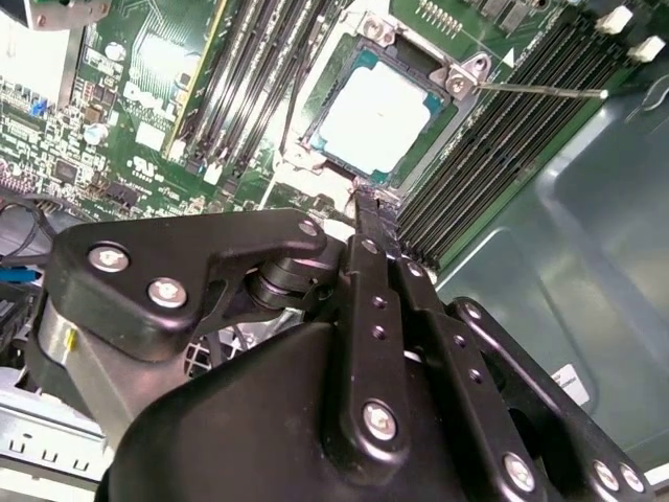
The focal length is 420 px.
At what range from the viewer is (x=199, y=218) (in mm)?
95

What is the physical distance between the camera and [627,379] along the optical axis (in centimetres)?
13.6

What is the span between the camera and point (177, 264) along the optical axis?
0.257 ft

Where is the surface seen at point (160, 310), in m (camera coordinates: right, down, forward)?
(-0.028, 0.010, 0.067)

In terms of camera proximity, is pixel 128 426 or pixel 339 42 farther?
pixel 339 42

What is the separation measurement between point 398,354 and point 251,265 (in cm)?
4.2

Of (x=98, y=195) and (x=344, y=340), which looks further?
(x=98, y=195)

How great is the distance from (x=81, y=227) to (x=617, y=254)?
0.589ft

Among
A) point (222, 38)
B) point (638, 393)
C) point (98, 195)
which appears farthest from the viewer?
point (98, 195)

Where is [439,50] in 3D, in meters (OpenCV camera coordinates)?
(0.048, -0.089, 0.186)

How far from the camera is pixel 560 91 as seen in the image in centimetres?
14.5

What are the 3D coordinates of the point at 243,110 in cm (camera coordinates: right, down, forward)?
(-4.4, -6.8, 20.3)

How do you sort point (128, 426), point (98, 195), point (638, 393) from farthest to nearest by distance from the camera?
point (98, 195) → point (638, 393) → point (128, 426)

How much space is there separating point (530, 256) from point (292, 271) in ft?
0.465

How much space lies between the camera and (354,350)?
0.245 ft

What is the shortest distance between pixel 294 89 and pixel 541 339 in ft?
0.518

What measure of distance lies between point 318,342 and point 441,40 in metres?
0.160

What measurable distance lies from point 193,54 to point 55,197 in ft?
0.406

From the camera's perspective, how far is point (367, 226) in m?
0.138

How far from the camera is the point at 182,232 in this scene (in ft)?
0.287

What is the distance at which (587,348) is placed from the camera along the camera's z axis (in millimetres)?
153

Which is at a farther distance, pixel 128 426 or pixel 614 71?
pixel 614 71

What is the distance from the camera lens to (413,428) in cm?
7.3
